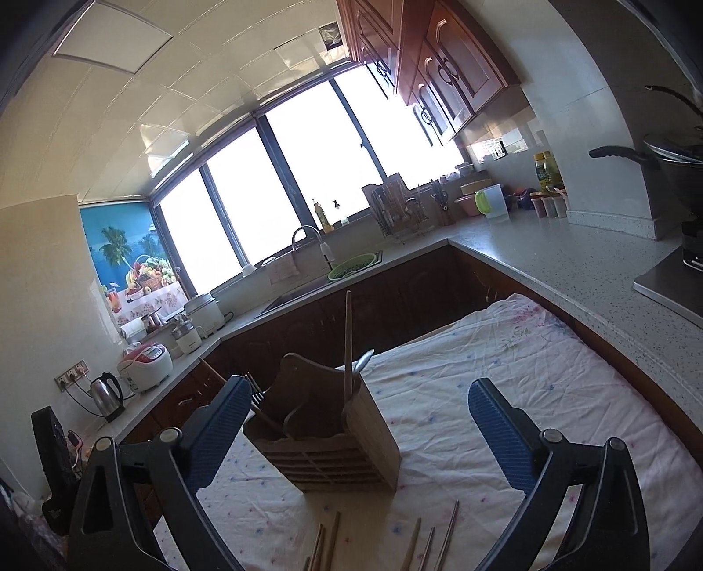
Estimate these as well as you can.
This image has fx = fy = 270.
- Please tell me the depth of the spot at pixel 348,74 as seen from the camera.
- around 159.2 cm
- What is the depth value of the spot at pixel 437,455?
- around 28.7 cm
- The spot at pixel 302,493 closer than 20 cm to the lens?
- no
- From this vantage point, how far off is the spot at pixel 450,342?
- around 50.4 cm
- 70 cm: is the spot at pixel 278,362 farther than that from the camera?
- yes
